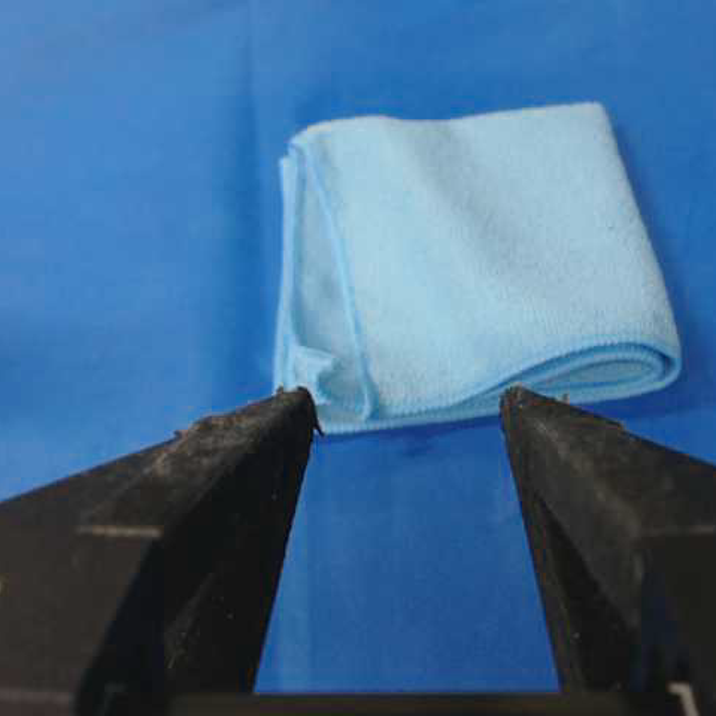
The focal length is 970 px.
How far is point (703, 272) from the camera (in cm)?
39.1
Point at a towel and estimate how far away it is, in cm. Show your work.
Location: (467, 254)
Edges: (281, 283), (647, 241)
Size in pixels = √((647 − 281)² + (283 − 241)²) = 368 px
True size ≈ 14.6 cm
Distance from the camera = focal length × true size ÷ size in pixels = 970 × 14.6 ÷ 368 = 38.5 cm
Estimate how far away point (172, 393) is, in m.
0.383
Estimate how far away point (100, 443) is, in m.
0.373
